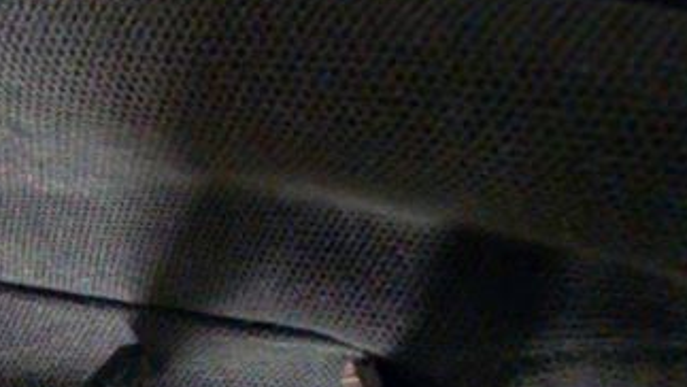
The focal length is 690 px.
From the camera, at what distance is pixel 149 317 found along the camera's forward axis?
0.300 feet

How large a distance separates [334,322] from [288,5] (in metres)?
0.039

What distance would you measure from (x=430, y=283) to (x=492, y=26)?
0.102 ft

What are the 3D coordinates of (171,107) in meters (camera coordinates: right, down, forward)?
(-0.017, -0.008, 0.066)

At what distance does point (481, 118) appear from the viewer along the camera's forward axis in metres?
0.064

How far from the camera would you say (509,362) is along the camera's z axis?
0.273 ft

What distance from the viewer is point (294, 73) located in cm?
6.4

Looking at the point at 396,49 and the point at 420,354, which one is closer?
the point at 396,49

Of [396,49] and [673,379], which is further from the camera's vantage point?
[673,379]

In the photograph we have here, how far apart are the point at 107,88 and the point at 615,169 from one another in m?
0.048

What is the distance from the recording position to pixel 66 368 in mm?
98

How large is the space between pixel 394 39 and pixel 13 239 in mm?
57

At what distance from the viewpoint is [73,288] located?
90 mm

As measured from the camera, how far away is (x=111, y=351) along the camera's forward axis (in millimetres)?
95

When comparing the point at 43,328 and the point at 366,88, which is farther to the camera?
the point at 43,328

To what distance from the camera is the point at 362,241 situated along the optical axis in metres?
0.080

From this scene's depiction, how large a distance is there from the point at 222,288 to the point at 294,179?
0.071ft

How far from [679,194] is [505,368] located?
29mm

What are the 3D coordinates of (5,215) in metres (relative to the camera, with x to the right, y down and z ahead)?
(-0.043, 0.003, 0.084)

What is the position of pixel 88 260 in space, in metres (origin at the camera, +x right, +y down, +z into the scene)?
(-0.033, 0.009, 0.086)

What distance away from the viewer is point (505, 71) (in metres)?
0.063
